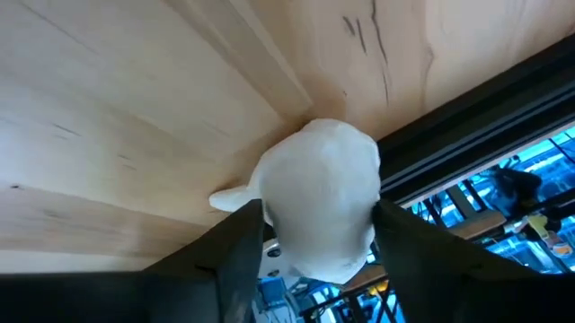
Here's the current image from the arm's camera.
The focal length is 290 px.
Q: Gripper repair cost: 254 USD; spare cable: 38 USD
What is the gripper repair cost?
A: The gripper repair cost is 254 USD.
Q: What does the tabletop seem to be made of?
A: Light-coloured wood
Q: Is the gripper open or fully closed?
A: The gripper is open, with its fingers apart on either side of an object.
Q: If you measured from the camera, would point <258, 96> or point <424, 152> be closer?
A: Point <258, 96>
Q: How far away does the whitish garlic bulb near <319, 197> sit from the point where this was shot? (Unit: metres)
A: Approx. 0.098 m
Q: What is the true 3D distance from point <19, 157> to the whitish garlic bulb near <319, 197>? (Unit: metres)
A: Approx. 0.092 m
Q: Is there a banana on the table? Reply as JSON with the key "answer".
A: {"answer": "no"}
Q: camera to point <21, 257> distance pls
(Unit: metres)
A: Approx. 0.129 m
